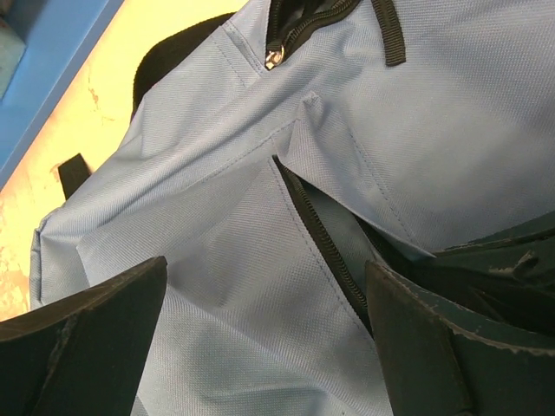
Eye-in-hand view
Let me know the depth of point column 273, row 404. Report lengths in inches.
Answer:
6.5 inches.
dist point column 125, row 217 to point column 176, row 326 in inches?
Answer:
3.3 inches.
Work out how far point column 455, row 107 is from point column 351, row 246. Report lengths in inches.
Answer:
3.4 inches.
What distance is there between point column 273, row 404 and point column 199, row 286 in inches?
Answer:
2.8 inches.
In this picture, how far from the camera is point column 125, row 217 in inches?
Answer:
8.1 inches.
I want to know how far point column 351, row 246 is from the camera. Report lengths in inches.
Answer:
6.8 inches.
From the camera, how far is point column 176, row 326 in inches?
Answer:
6.2 inches.
